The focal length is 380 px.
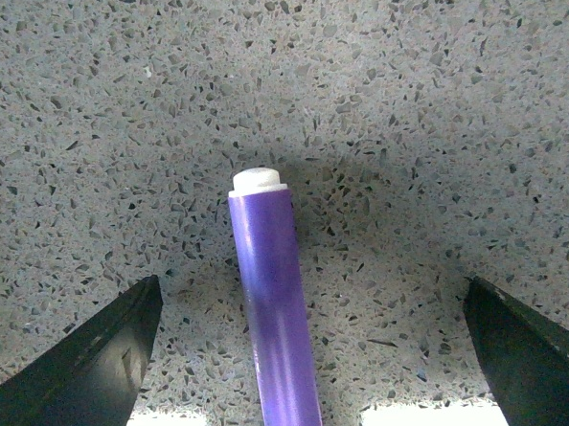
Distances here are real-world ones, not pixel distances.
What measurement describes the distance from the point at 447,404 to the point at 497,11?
0.345 feet

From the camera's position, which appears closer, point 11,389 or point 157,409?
point 11,389

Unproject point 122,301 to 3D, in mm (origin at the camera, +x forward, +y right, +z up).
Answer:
(87, -37, -20)

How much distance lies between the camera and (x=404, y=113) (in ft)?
0.33

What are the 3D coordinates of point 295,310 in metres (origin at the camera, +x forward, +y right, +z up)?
(0.092, 0.003, -0.024)

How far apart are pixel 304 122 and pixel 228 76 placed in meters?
0.02

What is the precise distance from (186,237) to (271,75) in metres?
0.05

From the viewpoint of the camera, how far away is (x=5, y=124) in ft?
0.33

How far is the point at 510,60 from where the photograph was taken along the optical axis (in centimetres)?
9.9

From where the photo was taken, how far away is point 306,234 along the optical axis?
0.10 metres

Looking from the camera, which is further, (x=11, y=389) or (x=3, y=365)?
(x=3, y=365)

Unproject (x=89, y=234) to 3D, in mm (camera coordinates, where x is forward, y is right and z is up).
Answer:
(102, -53, -6)

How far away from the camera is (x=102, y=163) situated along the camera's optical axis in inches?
3.97

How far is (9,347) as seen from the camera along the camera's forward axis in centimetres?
10.3

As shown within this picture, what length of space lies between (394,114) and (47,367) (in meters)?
0.09

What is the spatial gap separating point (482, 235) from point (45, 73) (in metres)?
0.12

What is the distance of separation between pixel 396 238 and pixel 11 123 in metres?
0.11

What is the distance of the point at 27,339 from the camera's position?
0.10 meters

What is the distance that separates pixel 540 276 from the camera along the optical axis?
103 mm

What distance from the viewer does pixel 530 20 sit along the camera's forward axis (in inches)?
3.86
